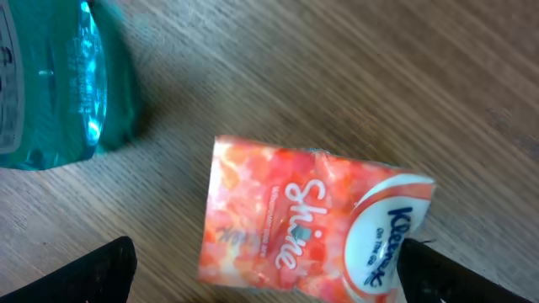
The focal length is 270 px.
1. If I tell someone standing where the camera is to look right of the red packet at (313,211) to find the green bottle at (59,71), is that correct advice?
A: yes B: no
B: no
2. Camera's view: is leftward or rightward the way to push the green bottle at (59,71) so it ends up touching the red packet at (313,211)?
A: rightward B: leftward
A: rightward
